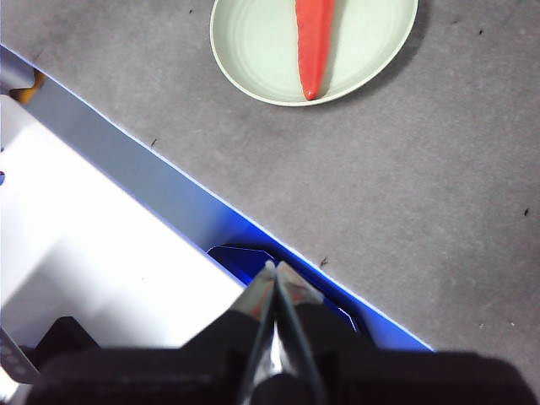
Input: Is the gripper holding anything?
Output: It doesn't appear to be clearly holding anything, though the area around its blurry fingertips is hard to make out.
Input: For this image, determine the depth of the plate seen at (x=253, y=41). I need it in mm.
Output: 399
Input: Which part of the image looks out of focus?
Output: The dark gripper at the bottom edge is blurry, while the surface farther away is fairly sharp.
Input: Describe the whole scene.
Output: A pale green plate with an orange-red, carrot-like object on it sits on a speckled grey surface at the top of the view. A blue-edged container or structure with a bright white area runs diagonally across the lower left. The dark, blurry fingers of a gripper reach in from the bottom.
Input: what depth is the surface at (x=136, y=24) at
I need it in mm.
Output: 445
